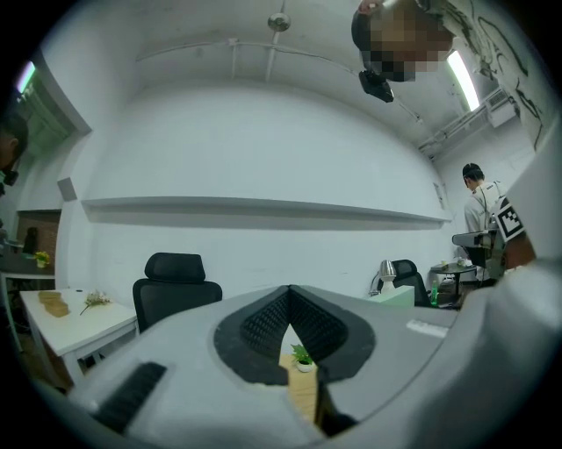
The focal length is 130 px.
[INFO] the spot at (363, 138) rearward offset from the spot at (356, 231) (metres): 0.168
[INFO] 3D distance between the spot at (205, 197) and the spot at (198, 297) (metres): 0.559
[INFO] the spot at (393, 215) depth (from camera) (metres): 1.131
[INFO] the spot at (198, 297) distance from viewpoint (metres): 0.588
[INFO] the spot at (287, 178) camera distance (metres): 0.823
